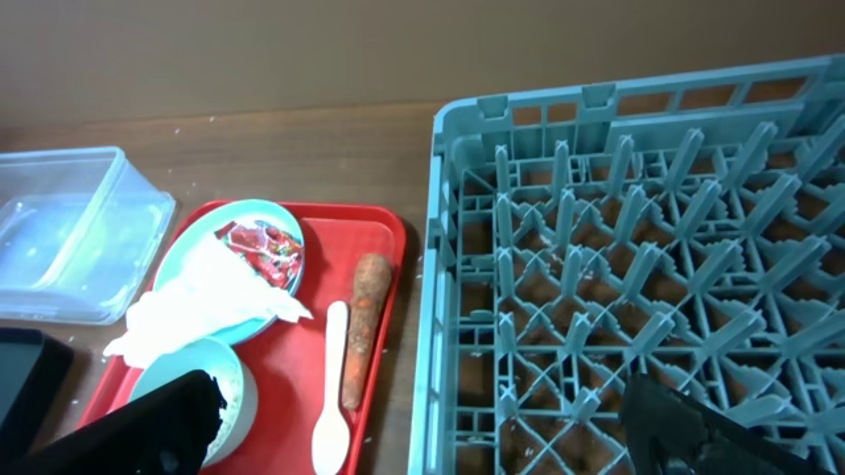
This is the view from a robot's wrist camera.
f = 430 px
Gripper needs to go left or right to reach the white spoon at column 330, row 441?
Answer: left
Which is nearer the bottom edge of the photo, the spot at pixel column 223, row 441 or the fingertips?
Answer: the spot at pixel column 223, row 441
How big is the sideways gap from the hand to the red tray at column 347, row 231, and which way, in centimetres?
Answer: left: 8.2 cm
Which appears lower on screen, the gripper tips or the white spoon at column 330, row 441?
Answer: the white spoon at column 330, row 441
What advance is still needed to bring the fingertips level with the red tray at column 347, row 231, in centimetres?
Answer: about 37.1 cm
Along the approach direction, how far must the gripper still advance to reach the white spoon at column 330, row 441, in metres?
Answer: about 0.189 m
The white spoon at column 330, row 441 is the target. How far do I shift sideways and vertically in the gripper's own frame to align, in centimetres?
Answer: left: 7.7 cm, then down: 24.2 cm
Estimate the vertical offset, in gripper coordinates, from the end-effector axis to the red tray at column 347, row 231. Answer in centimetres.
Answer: down: 12.5 cm
